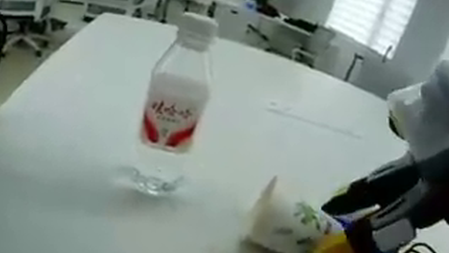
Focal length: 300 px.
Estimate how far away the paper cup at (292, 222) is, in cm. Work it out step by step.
Physical span ≈ 5.5 cm
Endpoints: (273, 251), (307, 202)
Span in the image = √((307 − 273)² + (251 − 202)²) = 60 px
Depth = focal length × physical span / span in the image = 300 × 5.5 / 60 = 27.5 cm
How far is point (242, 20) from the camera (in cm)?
304.8
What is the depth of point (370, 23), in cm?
334.6
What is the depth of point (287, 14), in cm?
539.4
